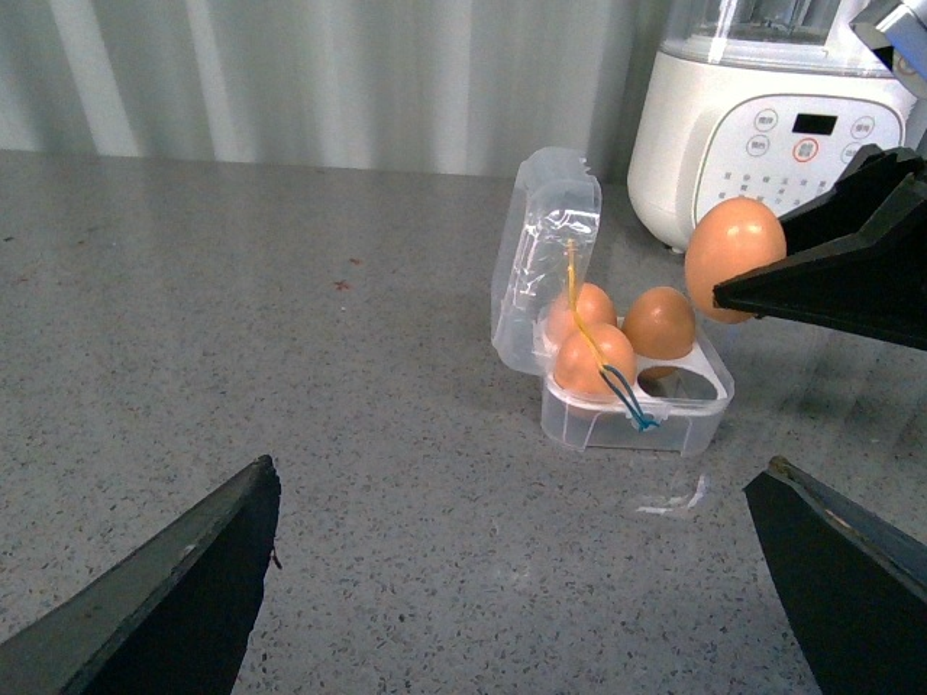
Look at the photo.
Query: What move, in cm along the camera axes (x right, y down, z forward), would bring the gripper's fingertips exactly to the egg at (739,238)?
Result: (11.0, -7.2, 14.6)
